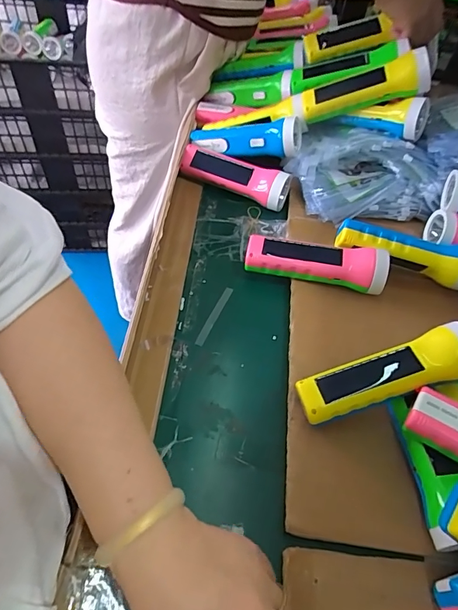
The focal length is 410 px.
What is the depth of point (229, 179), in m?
0.593
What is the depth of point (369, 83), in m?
0.544
